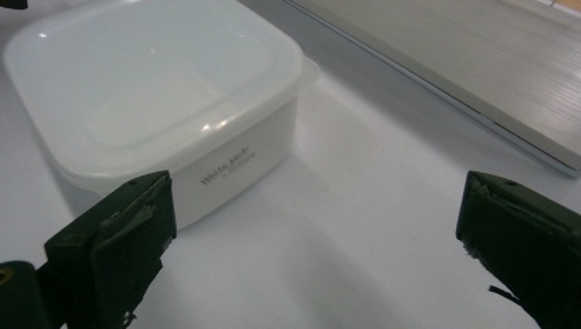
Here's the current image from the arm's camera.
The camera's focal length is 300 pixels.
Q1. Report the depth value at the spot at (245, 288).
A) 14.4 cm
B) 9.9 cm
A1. A

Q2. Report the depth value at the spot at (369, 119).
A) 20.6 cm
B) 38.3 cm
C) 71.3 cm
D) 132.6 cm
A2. A

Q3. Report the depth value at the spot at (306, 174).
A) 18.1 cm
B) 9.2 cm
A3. A

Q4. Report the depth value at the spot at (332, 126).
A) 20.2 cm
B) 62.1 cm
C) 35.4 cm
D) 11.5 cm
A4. A

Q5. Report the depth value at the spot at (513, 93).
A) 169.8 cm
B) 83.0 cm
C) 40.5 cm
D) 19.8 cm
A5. D

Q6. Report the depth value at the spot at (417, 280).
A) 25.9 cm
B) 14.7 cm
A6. B

